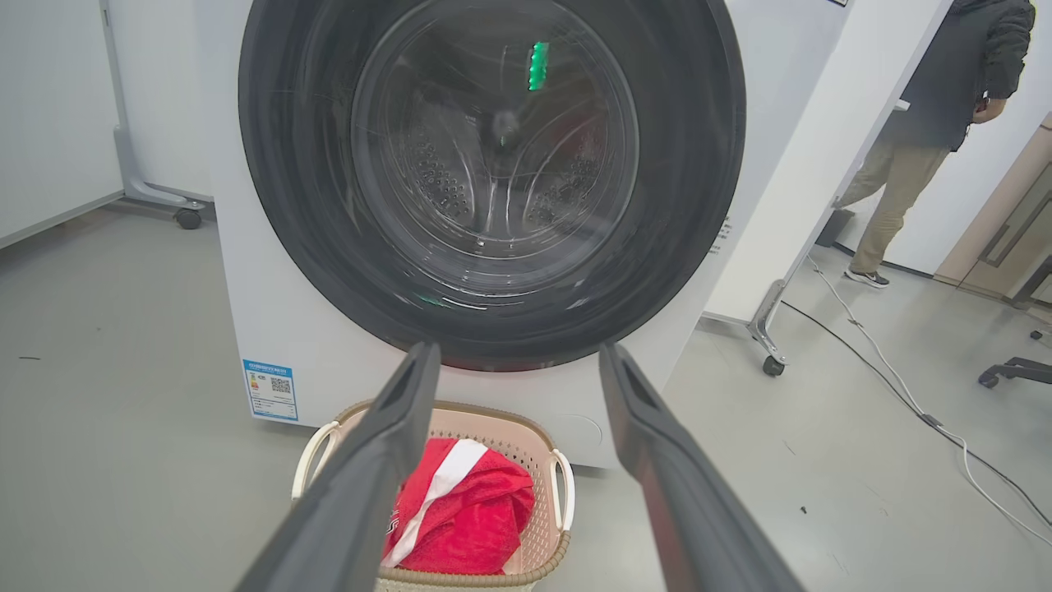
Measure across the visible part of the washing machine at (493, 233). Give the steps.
Physical size ≈ 58.7 cm
Endpoints: (219, 233), (733, 233)
Size in pixels = 733 - 219 = 514 px
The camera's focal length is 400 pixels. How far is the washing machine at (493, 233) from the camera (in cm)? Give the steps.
Depth = focal length · physical size / size in pixels = 400 · 58.7 / 514 = 45.7 cm
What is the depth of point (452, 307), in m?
0.47
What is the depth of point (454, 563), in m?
0.42
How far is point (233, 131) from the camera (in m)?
0.40
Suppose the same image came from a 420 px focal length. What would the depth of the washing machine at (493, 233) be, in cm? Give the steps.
Depth = focal length · physical size / size in pixels = 420 · 58.7 / 514 = 48.0 cm
